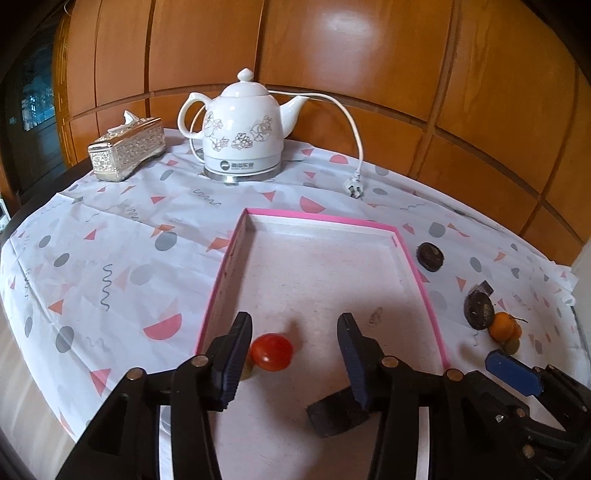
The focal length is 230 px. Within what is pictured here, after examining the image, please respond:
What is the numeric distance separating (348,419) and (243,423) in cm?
7.1

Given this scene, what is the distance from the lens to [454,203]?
407mm

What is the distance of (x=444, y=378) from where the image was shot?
0.198 feet

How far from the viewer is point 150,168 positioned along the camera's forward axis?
39.4 cm

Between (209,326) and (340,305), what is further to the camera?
(340,305)

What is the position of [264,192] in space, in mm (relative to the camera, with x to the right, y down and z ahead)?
(-43, -95, 323)

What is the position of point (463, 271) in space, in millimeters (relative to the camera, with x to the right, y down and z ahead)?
(268, 23, 284)

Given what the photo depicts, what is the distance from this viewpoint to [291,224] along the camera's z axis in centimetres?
26.6

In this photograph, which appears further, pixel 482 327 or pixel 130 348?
pixel 482 327

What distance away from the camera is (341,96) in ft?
1.228

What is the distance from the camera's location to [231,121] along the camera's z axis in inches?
11.66

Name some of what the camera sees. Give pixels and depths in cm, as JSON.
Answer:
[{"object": "dark wedge", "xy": [332, 413], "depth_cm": 10.8}]

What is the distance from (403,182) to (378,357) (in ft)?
1.418

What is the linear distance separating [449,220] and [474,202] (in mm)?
140

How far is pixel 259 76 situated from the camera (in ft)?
1.265

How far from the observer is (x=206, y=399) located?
63 mm

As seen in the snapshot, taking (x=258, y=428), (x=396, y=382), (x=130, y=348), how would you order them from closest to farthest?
(x=396, y=382) < (x=258, y=428) < (x=130, y=348)

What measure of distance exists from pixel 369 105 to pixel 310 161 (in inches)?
7.09
